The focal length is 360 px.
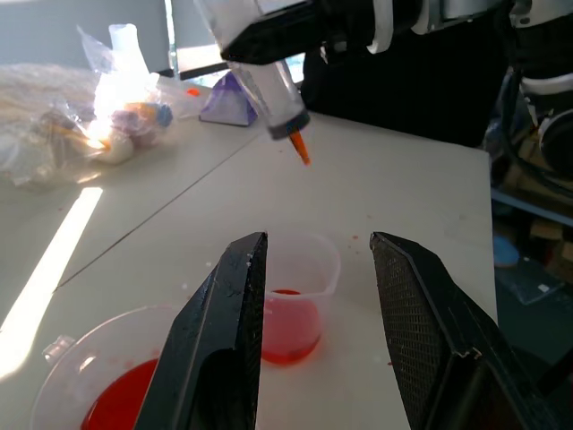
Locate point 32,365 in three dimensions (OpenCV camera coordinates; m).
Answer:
(-0.193, 0.116, 0.269)

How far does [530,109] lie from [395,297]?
0.27 metres

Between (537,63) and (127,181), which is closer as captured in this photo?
(537,63)

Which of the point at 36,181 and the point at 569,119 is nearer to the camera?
the point at 569,119

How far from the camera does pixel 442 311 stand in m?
0.06

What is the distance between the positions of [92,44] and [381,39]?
633 millimetres

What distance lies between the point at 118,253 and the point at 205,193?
0.457 ft

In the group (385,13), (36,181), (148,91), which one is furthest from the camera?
(148,91)

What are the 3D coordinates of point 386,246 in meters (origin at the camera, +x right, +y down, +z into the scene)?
(0.026, 0.008, 0.089)

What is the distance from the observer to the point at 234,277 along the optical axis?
0.07 meters

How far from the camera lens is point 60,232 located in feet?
1.29

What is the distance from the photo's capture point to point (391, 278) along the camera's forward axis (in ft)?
0.28

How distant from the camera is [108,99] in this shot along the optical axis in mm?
513

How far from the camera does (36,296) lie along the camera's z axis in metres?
0.32

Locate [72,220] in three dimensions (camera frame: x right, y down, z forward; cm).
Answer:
(-24.6, 0.7, 41.0)

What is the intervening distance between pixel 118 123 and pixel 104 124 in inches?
0.74

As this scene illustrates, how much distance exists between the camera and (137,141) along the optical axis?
532 millimetres

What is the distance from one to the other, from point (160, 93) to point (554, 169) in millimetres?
542

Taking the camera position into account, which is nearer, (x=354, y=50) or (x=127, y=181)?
(x=354, y=50)

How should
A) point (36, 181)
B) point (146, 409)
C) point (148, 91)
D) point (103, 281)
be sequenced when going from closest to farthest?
point (146, 409)
point (103, 281)
point (36, 181)
point (148, 91)

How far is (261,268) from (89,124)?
502 millimetres

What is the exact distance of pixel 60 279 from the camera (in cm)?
33.9

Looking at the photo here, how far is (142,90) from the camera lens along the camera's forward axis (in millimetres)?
562
